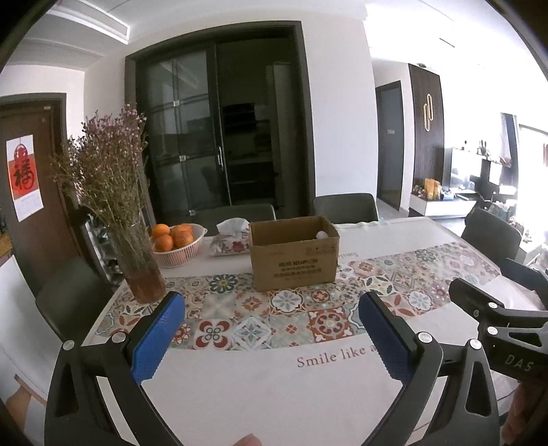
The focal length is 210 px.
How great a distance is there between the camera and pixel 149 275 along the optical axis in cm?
54.0

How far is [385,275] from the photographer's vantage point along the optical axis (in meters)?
0.584

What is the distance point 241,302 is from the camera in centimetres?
55.0

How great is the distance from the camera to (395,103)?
2415 mm

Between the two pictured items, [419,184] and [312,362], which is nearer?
[312,362]

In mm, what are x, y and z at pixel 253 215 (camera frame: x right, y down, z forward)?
(-82, -78, 939)

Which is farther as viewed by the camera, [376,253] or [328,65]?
[328,65]

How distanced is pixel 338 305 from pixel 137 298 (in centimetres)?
59.5

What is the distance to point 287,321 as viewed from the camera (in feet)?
1.561

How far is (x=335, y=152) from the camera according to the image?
5.180ft

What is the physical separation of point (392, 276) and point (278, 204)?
5.073ft

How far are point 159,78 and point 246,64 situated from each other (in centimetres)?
79.1

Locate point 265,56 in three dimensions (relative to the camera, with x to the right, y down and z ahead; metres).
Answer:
(-0.058, -1.609, 1.417)

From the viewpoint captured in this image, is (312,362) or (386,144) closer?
(312,362)

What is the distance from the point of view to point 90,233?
1.486 metres

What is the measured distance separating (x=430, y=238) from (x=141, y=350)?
101.4cm

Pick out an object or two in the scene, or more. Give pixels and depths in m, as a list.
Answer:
- brown cardboard box (294,260): 0.540 m
- floral tissue pack (231,240): 0.768 m

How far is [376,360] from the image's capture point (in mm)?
336
